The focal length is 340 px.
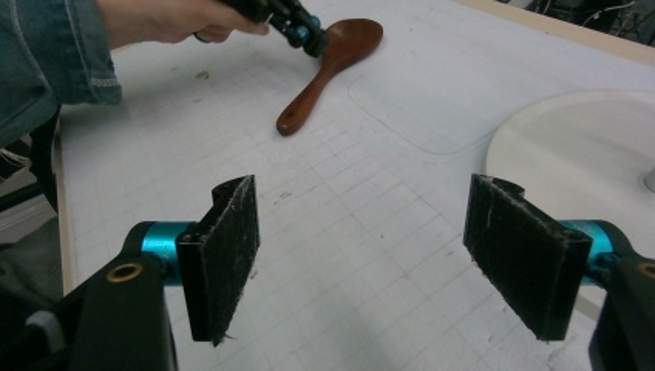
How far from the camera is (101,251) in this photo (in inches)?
10.04

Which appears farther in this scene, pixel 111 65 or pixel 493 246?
pixel 111 65

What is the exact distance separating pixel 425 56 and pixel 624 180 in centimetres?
22.4

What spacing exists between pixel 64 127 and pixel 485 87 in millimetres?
458

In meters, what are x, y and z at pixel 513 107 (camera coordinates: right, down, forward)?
(0.164, -0.068, 0.296)

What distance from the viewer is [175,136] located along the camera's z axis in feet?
1.11

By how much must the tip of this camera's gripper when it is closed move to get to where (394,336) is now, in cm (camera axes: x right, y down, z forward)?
(2.8, 7.8, 7.4)

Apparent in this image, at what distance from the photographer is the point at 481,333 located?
0.18 m

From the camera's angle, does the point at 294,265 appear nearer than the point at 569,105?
Yes

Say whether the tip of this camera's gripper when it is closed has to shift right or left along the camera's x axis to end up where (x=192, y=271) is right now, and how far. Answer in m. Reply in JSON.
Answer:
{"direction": "left", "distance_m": 0.037}

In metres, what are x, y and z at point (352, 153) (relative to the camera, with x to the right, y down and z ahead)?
(0.021, -0.026, 0.286)

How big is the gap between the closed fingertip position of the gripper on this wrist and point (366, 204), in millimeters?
138

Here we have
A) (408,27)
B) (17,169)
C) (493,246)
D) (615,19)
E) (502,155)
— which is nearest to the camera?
(493,246)

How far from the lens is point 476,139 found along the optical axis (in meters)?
0.28

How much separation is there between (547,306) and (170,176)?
0.975 ft

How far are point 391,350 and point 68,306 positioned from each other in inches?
6.33

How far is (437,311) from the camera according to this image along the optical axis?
19.2 centimetres

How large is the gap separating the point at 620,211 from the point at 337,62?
10.93 inches

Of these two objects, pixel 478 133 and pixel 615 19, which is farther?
pixel 615 19

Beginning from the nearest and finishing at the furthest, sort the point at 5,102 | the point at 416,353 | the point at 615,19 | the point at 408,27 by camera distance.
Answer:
the point at 416,353 < the point at 5,102 < the point at 408,27 < the point at 615,19

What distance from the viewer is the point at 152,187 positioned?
0.29m

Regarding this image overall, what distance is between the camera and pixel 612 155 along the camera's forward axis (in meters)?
0.23

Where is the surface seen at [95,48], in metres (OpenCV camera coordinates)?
(-0.212, -0.124, 0.303)

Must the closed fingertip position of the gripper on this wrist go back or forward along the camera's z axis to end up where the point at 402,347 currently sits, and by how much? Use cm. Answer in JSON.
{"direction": "forward", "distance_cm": 7.0}

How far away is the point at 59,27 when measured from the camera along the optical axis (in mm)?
284

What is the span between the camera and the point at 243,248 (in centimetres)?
9.3

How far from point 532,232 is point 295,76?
1.125ft
